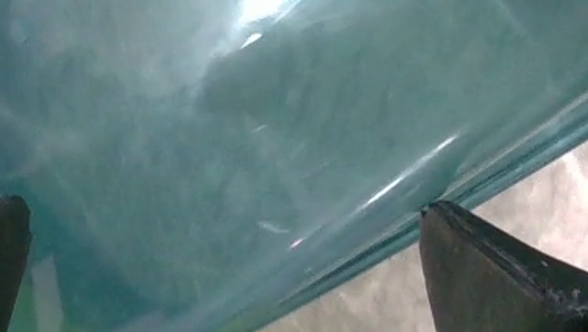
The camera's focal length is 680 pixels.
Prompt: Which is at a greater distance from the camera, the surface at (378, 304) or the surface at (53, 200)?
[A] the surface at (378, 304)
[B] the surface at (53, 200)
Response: [B] the surface at (53, 200)

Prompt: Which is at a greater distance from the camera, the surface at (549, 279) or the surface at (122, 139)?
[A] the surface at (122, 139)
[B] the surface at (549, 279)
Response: [A] the surface at (122, 139)

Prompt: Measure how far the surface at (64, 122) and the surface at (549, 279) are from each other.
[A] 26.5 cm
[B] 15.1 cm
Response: [A] 26.5 cm

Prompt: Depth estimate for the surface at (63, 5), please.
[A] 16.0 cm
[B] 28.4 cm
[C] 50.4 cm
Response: [B] 28.4 cm

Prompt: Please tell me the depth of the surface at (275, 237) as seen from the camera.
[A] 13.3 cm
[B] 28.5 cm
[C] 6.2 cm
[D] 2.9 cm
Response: [B] 28.5 cm

